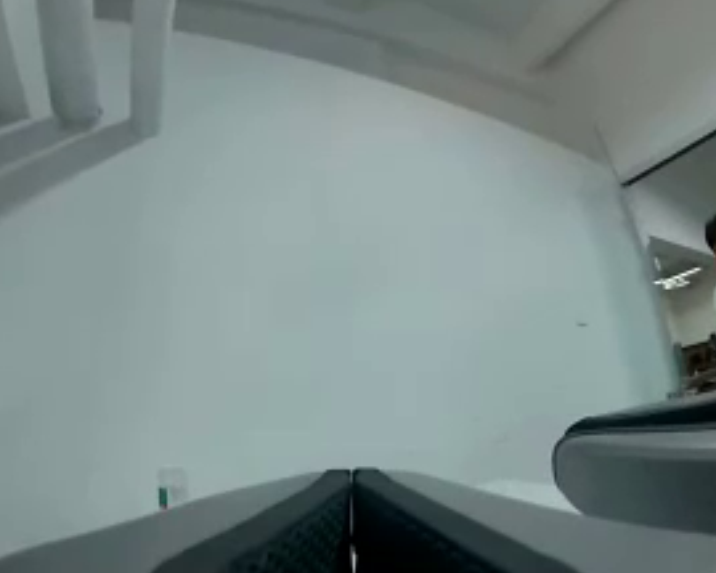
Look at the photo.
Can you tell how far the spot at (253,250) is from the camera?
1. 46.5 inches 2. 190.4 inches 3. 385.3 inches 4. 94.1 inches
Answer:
1
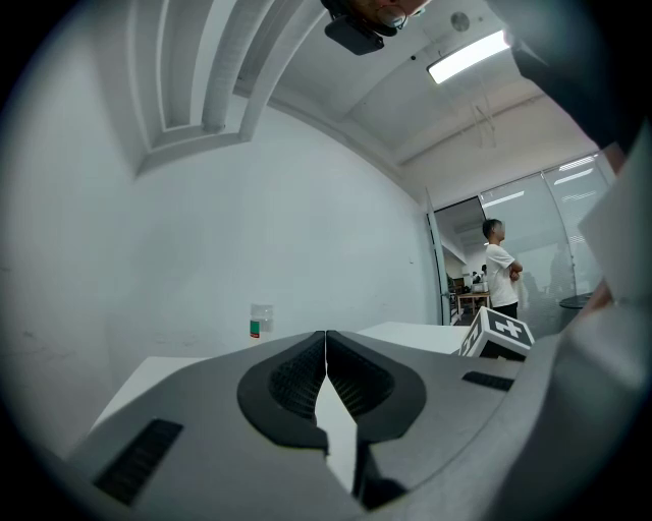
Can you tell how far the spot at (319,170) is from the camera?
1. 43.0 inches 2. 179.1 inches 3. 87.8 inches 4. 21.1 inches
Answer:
1
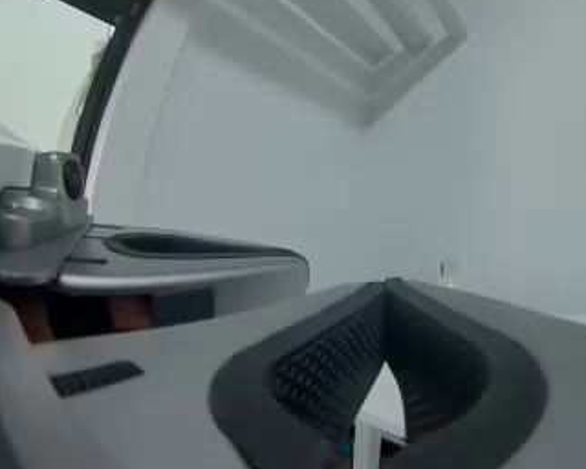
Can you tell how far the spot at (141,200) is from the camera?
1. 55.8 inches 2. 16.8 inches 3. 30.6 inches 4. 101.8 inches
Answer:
3
